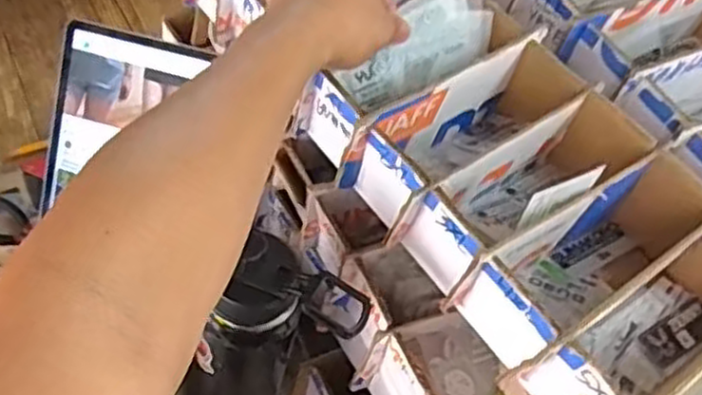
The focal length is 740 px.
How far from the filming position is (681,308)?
0.54 m

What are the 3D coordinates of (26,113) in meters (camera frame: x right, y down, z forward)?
(-0.435, -0.115, 0.949)

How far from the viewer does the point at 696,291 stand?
0.54 metres

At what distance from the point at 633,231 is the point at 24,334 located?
1.517ft

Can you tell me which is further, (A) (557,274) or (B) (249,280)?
(A) (557,274)

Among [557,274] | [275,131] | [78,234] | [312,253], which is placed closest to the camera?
[78,234]

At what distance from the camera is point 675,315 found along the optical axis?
1.756 feet

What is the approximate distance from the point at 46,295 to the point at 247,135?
0.15 meters

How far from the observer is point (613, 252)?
0.57m

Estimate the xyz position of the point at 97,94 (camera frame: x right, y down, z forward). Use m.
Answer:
(-0.211, -0.086, 0.599)

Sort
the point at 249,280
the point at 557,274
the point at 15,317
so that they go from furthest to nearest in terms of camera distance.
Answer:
1. the point at 557,274
2. the point at 249,280
3. the point at 15,317

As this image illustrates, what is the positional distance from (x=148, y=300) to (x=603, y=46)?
469mm

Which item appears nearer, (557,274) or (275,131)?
(275,131)

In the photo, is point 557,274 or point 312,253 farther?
point 312,253

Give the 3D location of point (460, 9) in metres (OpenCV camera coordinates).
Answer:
(0.075, -0.134, 0.577)

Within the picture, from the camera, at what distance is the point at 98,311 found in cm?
25.7

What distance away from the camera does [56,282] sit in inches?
10.02

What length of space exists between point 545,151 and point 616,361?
17.5cm

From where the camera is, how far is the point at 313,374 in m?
0.67

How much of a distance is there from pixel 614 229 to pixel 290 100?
293 mm

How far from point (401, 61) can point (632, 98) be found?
0.18m

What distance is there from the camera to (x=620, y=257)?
1.854 ft

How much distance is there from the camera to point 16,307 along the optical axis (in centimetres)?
24.6
